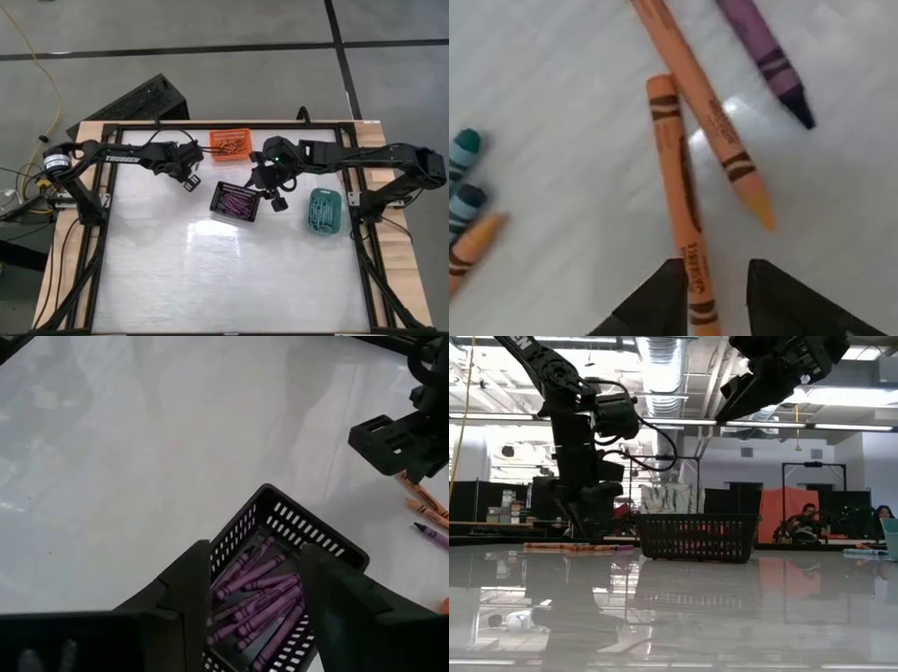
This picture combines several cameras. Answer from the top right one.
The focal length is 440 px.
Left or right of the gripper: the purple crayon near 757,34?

Right for the purple crayon near 757,34.

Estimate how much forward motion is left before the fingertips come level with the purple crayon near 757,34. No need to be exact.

It's 0.03 meters.

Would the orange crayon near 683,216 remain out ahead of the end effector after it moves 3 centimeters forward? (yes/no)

No.

